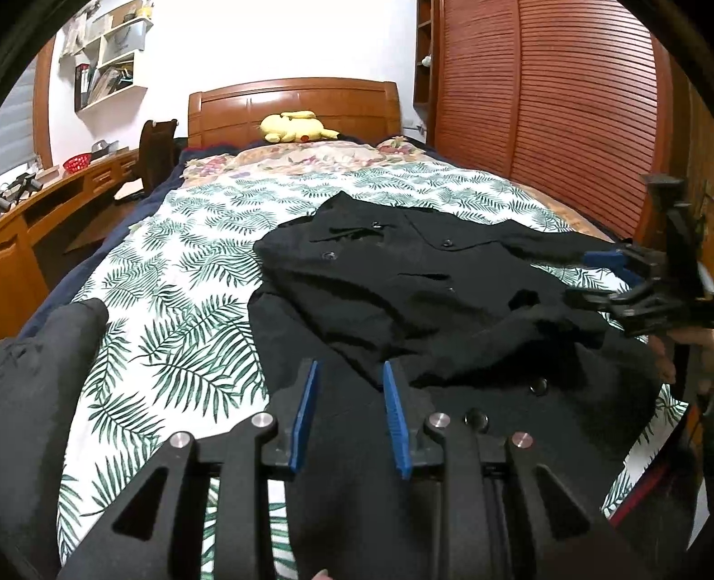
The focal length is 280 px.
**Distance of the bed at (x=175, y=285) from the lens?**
Approximately 0.370 m.

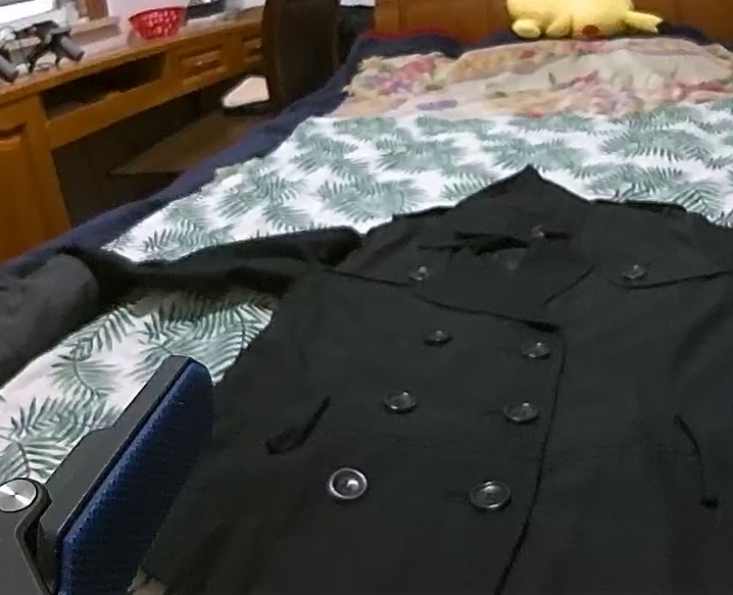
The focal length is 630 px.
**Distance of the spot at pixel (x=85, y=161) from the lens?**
Approximately 1.590 m.

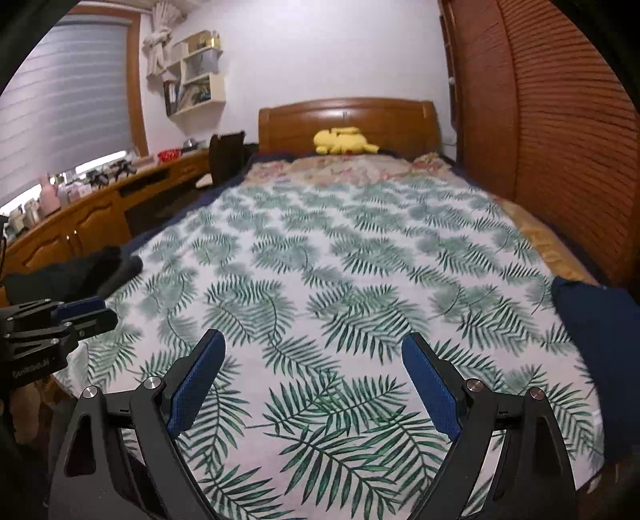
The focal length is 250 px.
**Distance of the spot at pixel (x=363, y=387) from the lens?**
Approximately 0.254 m.

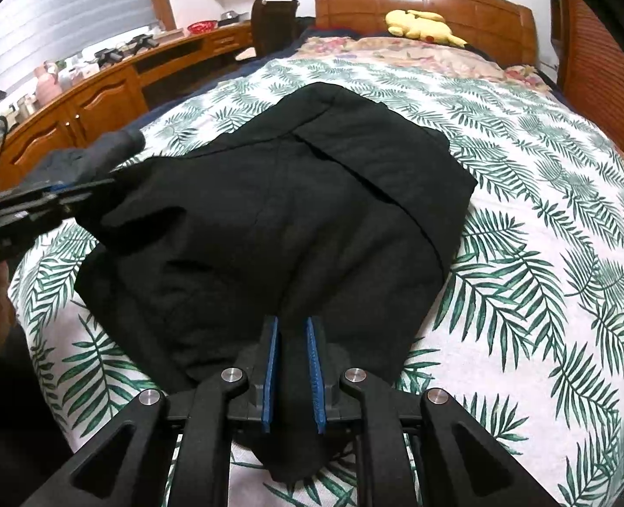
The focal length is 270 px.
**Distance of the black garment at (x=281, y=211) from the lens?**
Approximately 0.140 m.

